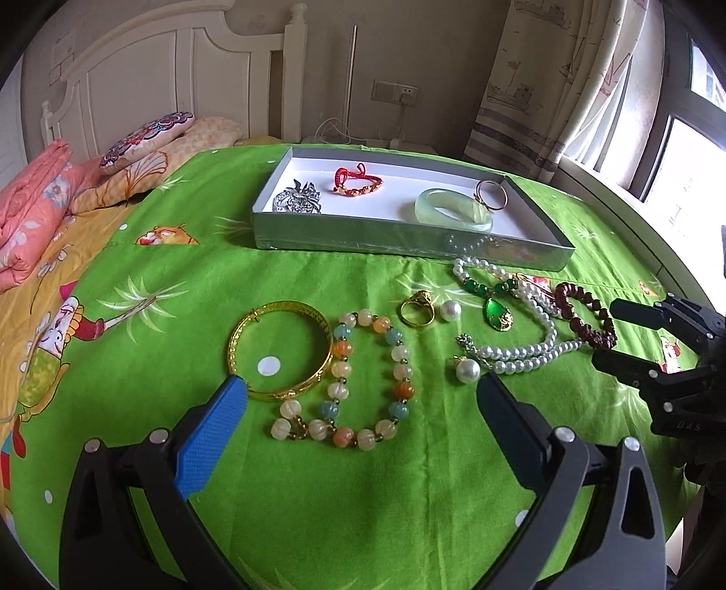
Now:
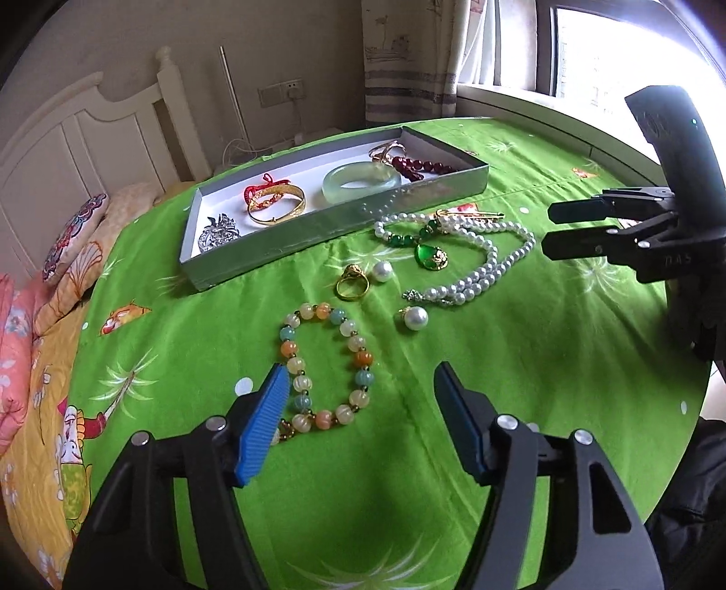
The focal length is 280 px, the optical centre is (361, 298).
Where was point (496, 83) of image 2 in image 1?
[596, 168]
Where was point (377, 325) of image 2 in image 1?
[427, 362]
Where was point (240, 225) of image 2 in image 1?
[322, 201]
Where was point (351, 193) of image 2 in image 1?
[443, 220]
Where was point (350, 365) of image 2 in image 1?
[388, 392]
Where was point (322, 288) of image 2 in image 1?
[387, 301]
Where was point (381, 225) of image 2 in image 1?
[461, 264]
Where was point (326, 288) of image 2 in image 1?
[391, 303]
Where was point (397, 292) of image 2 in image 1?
[456, 337]
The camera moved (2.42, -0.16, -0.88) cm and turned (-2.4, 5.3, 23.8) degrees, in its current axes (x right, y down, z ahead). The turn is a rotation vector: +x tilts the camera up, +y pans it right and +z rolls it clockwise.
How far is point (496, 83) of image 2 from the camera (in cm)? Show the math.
In image 1: (596, 168)
Lens distortion: too large to triangulate
Depth by eye ≈ 59.7 cm
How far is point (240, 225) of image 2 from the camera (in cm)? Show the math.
In image 1: (322, 201)
Lens distortion: too large to triangulate
Depth by eye ≈ 25.7 cm
